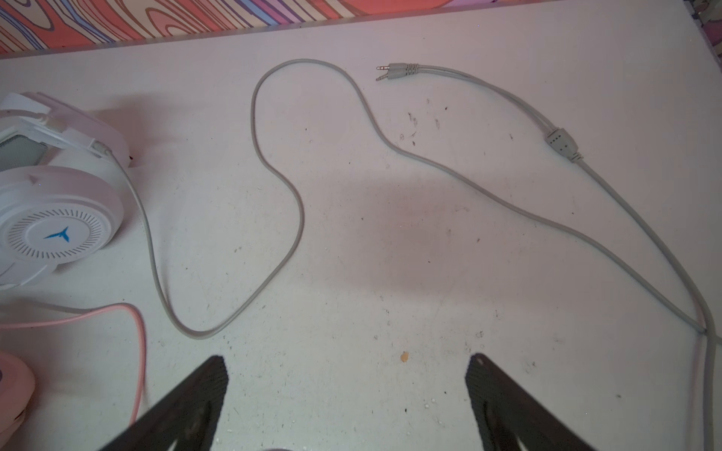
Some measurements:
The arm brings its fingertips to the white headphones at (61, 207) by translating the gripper 246 mm left, 1 mm up and 144 mm forward.
